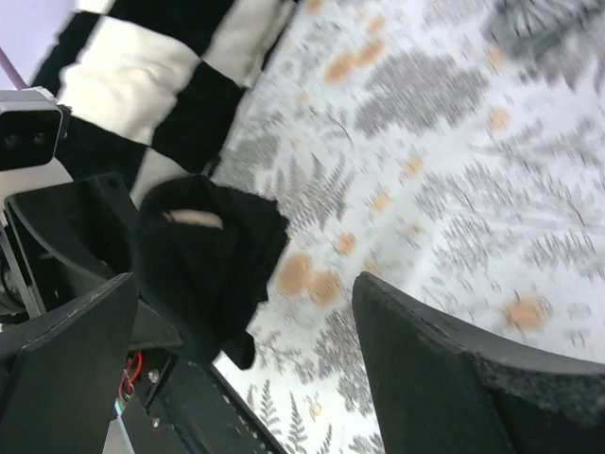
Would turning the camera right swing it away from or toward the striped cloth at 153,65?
away from

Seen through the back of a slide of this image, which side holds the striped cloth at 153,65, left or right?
right

